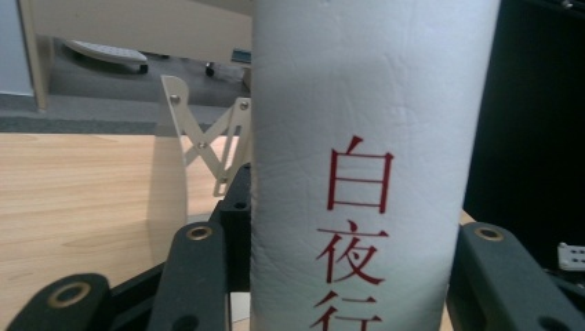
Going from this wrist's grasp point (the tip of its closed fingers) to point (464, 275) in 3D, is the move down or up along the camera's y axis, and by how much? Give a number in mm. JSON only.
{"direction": "down", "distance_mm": 18}

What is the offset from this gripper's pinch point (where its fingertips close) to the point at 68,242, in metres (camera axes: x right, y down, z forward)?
(-0.223, 0.065, 0.169)

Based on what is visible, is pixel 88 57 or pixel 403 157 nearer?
pixel 403 157

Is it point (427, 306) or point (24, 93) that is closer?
point (427, 306)

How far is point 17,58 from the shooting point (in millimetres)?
1123

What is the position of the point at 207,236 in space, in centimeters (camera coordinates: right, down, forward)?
(-2.1, 1.7, 7.3)

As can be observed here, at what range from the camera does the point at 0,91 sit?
116.4 cm

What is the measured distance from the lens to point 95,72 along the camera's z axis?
5.328 ft

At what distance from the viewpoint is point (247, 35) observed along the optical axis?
1.523 meters

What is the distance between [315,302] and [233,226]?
28 mm

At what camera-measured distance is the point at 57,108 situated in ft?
4.276

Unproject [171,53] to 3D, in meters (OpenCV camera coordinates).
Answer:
(-0.565, -0.527, 1.392)

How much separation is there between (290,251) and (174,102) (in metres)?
0.241

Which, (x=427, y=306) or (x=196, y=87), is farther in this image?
(x=196, y=87)

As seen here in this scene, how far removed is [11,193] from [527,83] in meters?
0.901

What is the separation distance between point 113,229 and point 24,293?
0.084 metres

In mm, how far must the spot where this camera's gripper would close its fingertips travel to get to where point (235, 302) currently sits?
229

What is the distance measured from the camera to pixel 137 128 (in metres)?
1.390

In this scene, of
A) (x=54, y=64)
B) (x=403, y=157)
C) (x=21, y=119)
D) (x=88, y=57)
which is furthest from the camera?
(x=88, y=57)

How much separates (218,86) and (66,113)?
916 mm

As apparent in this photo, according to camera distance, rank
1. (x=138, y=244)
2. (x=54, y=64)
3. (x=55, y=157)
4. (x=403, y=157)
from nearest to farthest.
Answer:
(x=403, y=157), (x=138, y=244), (x=55, y=157), (x=54, y=64)

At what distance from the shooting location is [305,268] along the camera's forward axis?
6.3 centimetres

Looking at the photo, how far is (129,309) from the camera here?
6.5 centimetres

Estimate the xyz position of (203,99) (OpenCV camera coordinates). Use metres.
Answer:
(-0.534, -0.394, 1.789)

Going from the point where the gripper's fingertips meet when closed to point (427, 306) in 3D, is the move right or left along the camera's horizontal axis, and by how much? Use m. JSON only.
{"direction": "right", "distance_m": 0.021}

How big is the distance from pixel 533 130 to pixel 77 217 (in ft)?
2.715

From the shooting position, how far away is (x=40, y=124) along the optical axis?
1.198m
